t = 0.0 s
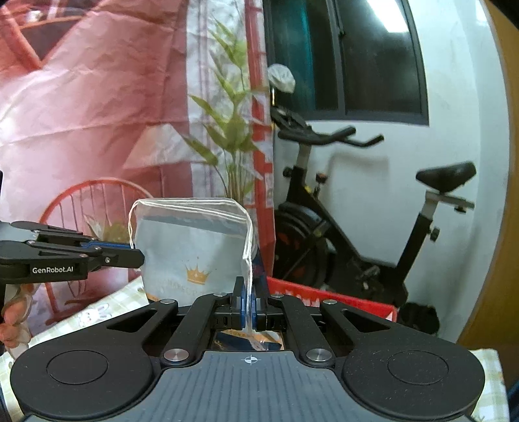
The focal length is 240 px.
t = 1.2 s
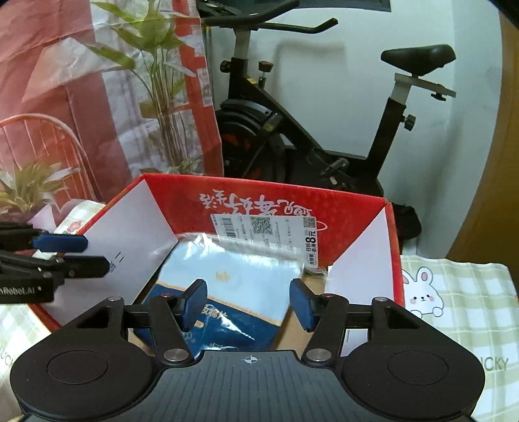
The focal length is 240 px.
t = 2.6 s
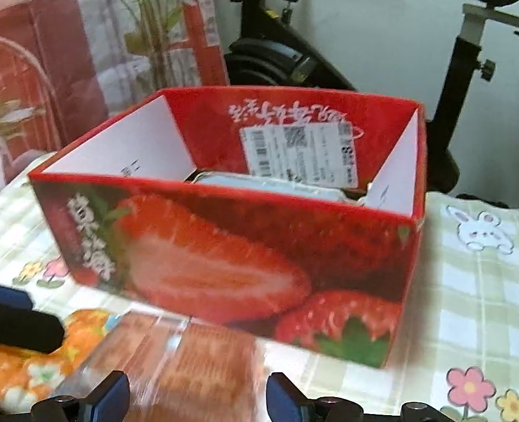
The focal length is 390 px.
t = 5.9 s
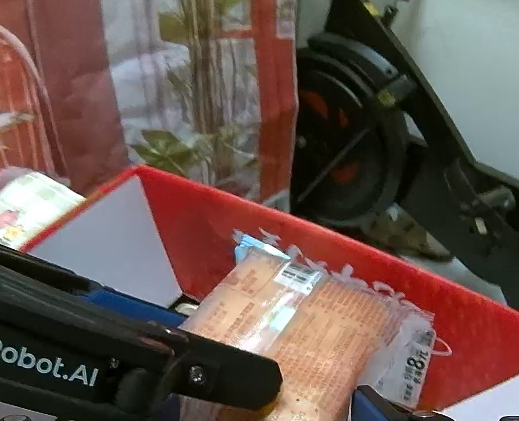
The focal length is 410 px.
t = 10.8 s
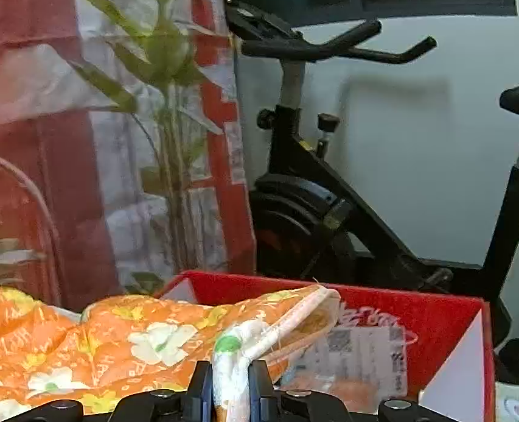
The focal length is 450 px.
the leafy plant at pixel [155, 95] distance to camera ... 88 centimeters
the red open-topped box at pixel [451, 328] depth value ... 38 centimeters
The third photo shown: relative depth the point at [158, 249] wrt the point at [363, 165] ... -14 centimeters
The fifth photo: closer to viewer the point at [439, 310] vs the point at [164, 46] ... the point at [439, 310]
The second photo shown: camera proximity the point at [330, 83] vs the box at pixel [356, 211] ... the box at pixel [356, 211]
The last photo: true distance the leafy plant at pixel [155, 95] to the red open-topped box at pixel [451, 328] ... 71 centimeters
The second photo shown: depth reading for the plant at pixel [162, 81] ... 62 centimeters
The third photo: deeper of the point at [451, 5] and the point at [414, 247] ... the point at [451, 5]
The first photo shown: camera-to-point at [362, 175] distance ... 112 centimeters
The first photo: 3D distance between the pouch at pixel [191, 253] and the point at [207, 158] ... 67 centimeters
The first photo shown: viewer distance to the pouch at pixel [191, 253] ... 17 centimeters
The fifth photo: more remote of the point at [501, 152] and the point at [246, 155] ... the point at [246, 155]
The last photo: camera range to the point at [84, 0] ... 72 centimeters
